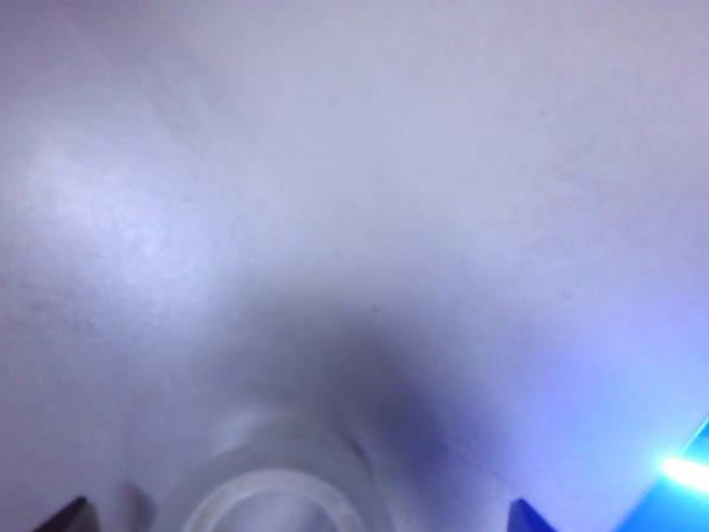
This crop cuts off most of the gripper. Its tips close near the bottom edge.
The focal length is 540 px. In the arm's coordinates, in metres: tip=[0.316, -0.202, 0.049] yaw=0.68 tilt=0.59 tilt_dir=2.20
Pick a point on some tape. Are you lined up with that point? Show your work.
Tape: at (273, 524)
Spot straight below the gripper: (306, 472)
Offset right in the image ≈ -0.007 m
Offset up in the image ≈ -0.011 m
Image right, in the arm's axes = (cos(yaw), sin(yaw)) = (cos(0.68), sin(0.68)) = (0.778, 0.629)
Image up, in the arm's axes = (-sin(yaw), cos(yaw)) = (-0.629, 0.778)
Move = offset right · image right + offset up · image up = -0.007 · (0.778, 0.629) + (-0.011) · (-0.629, 0.778) = (0.001, -0.013) m
Goal = tip + move = (0.316, -0.202) + (0.001, -0.013) = (0.317, -0.215) m
Length of the move = √(0.001² + (-0.013)²) = 0.013 m
Lined up (within 0.02 m)? 0.013 < 0.02, so yes
